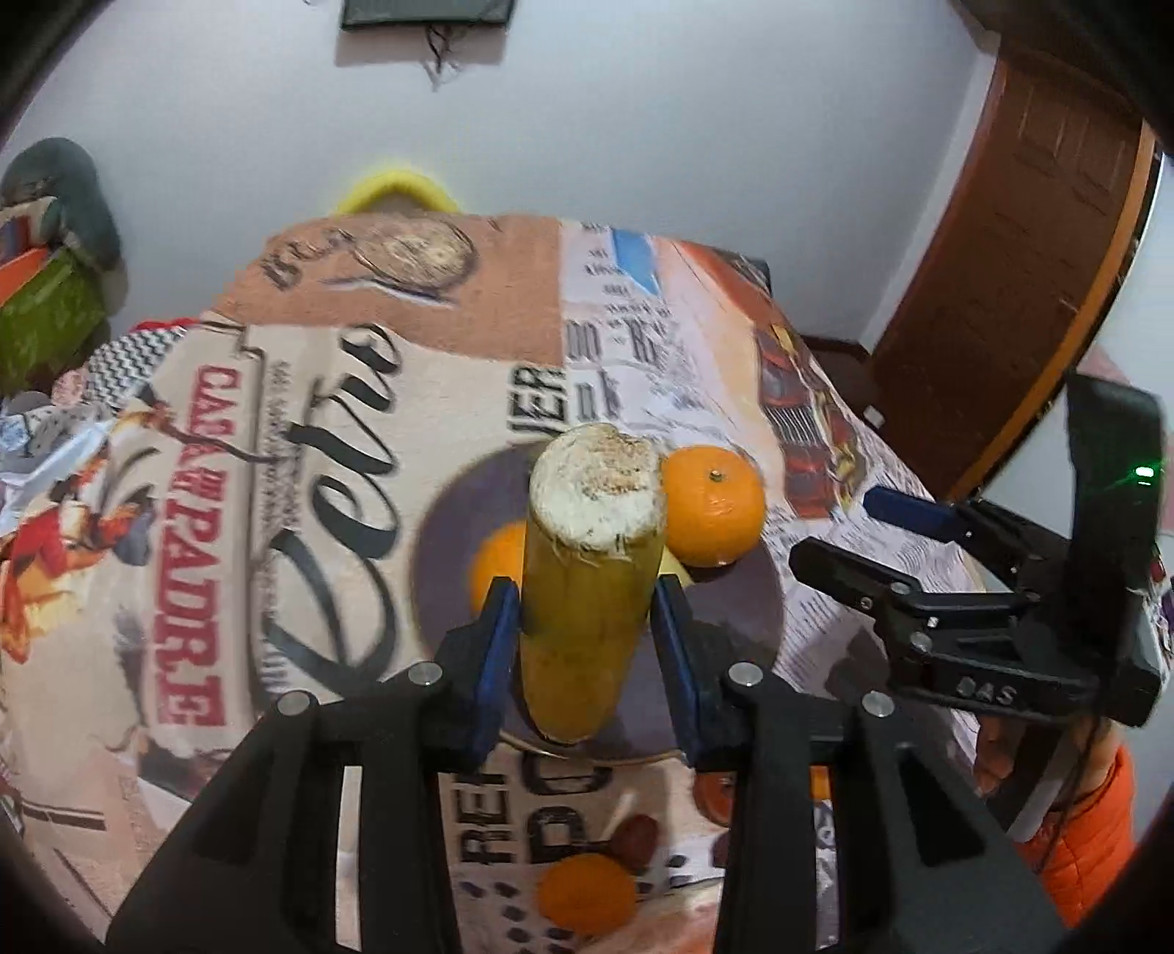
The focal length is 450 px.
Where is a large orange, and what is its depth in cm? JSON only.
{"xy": [715, 494], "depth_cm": 21.8}
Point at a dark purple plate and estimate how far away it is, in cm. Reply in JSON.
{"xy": [743, 597], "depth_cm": 23.0}
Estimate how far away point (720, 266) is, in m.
0.51
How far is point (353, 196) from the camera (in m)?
0.87
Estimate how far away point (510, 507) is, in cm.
24.3
